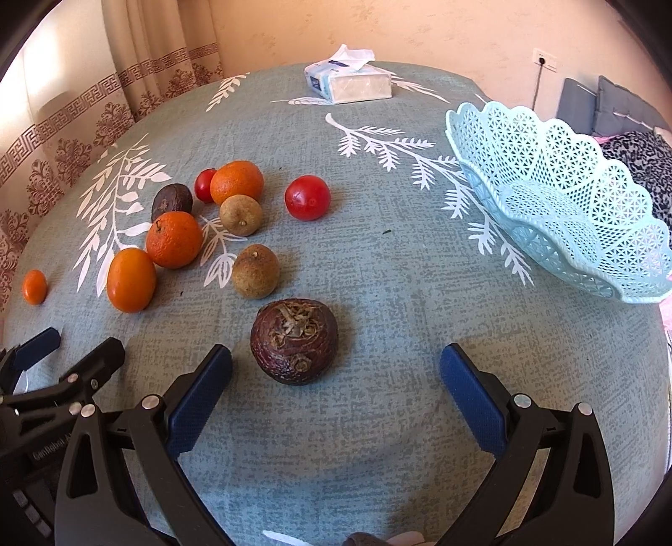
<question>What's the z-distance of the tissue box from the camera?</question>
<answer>10.3 inches</answer>
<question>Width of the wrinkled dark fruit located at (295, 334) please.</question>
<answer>1.4 inches</answer>
